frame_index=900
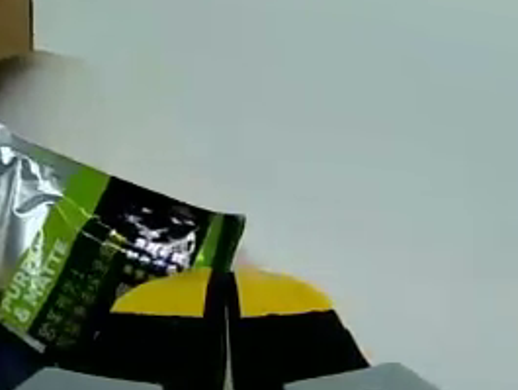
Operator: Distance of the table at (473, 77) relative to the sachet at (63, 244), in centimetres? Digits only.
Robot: 20.5
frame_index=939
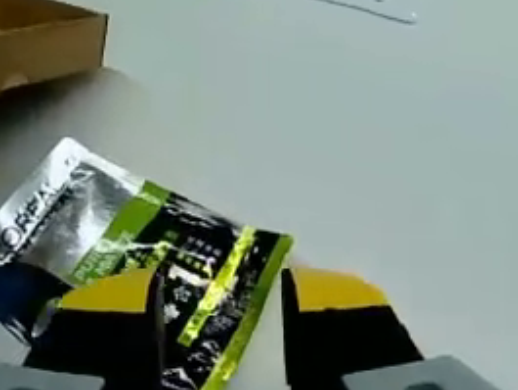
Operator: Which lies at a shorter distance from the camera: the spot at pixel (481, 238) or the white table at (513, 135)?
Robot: spot at pixel (481, 238)
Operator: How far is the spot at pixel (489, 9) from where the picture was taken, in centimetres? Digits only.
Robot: 34.0
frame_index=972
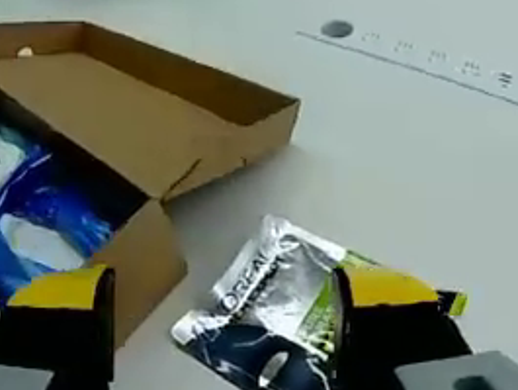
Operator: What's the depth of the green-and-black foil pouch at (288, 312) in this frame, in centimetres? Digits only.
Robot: 26.5
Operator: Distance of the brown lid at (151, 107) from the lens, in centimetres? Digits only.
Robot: 34.4
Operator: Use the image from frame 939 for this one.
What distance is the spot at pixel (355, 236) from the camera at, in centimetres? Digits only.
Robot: 22.1
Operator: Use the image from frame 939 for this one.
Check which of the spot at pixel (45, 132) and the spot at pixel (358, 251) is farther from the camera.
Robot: spot at pixel (45, 132)
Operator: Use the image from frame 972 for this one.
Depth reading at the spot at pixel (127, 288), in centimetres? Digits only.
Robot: 23.1
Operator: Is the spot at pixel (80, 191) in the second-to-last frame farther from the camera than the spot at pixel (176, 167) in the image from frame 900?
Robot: Yep
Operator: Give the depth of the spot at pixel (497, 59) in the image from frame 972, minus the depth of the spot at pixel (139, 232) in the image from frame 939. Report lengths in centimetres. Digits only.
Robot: 18.8
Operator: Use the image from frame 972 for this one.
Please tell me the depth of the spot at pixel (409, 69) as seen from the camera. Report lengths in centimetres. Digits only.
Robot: 40.7
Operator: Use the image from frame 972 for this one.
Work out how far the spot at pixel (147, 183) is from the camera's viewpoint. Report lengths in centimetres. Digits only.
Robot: 22.9
